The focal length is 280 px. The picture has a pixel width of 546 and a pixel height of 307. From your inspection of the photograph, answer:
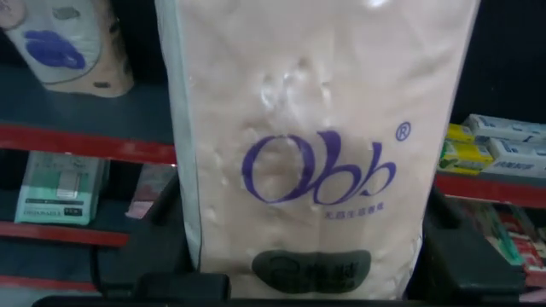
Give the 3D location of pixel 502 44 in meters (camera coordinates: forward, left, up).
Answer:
(0.492, -0.403, 0.195)

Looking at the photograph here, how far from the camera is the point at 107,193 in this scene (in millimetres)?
851

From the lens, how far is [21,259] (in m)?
1.008

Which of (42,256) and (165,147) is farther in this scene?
(42,256)

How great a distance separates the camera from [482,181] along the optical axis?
1.668 feet

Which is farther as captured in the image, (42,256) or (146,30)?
(42,256)

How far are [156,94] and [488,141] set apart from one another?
61.8cm

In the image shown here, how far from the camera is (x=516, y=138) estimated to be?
54.2 centimetres

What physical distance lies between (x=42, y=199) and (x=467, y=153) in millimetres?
996

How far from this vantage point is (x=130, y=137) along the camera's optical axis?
0.448 m

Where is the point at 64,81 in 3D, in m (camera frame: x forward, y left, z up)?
(0.471, 0.354, 0.125)

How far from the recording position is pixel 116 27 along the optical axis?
445mm

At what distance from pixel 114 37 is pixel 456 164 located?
0.613 m

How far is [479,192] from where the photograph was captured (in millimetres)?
518

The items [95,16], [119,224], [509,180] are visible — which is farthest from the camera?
[119,224]

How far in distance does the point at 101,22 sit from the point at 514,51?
68.9cm

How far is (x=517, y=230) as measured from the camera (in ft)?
3.016
